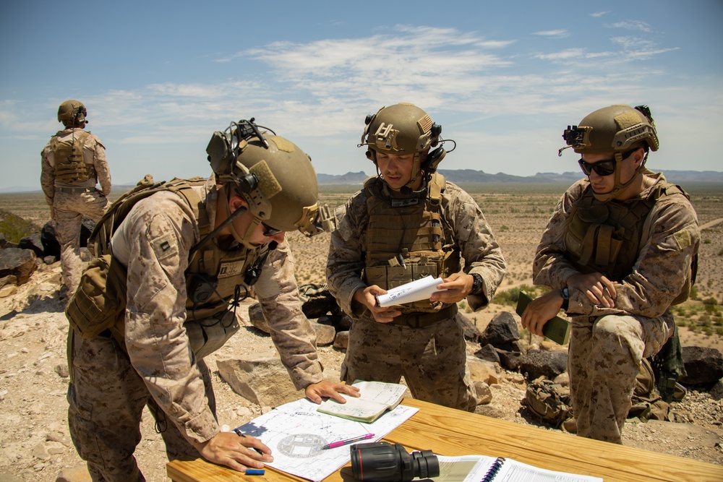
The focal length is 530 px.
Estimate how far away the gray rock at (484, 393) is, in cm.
552.0
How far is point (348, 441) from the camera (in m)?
2.418
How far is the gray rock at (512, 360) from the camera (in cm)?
676.2
